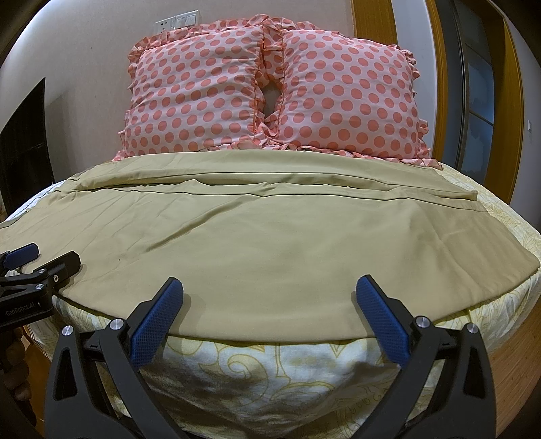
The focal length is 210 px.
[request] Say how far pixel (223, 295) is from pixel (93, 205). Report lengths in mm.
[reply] 270 millimeters.
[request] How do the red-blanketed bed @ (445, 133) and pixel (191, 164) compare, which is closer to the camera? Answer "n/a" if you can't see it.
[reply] n/a
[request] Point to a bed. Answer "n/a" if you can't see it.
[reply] (271, 374)
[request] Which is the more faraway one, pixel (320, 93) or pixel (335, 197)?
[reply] Pixel (320, 93).
